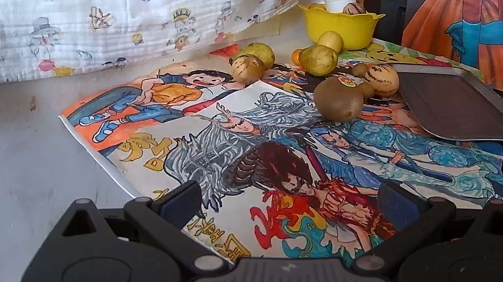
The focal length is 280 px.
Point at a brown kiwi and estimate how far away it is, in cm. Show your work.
Location: (339, 102)
Edges: (314, 99), (363, 99)
Span in pixels = 363 - 314 = 49 px
Actual span ~ 5.6 cm
Depth = focal length * actual span / span in pixels = 280 * 5.6 / 49 = 32.0 cm
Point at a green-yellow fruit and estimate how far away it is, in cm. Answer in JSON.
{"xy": [317, 59], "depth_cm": 44.6}
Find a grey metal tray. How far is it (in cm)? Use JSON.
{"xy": [453, 105], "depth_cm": 38.5}
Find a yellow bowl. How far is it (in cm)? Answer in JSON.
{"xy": [356, 29], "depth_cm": 60.2}
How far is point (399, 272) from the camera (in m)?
0.05
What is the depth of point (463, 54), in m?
0.83
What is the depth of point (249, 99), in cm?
34.9
